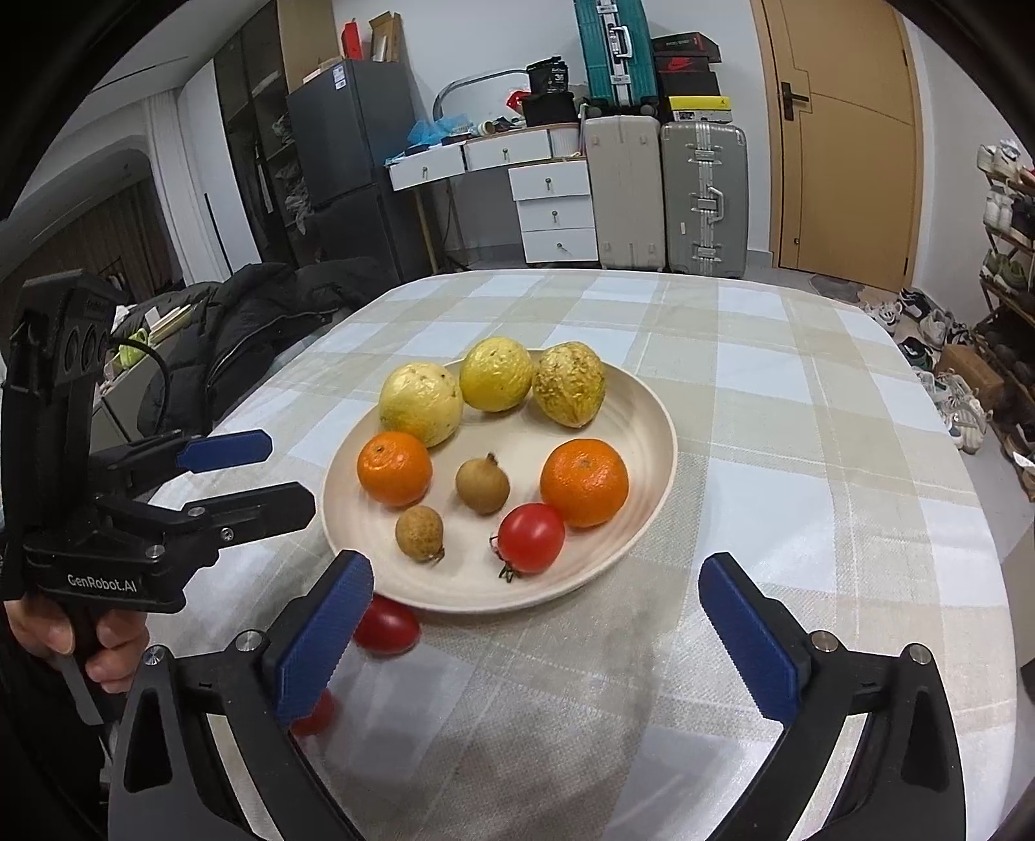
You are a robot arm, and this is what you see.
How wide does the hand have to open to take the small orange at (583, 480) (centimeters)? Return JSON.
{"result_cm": 4}
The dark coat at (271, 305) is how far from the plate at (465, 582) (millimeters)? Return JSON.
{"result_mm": 773}
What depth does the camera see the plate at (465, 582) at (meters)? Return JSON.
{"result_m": 0.17}
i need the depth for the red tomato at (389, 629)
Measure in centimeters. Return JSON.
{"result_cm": 14}
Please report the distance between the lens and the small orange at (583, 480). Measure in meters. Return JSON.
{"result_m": 0.17}
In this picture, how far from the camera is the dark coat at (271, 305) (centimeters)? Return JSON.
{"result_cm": 64}
